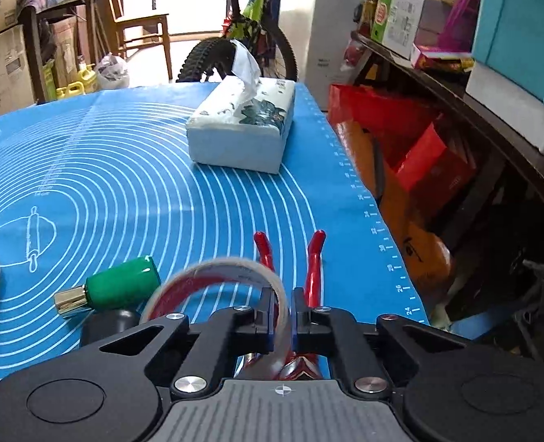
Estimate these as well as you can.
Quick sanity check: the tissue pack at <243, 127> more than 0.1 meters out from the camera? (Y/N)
Y
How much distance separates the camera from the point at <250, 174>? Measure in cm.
30.3
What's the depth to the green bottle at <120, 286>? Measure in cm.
17.8
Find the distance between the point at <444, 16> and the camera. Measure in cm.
62.0
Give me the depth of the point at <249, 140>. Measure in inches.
11.0
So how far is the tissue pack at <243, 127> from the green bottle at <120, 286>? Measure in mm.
173
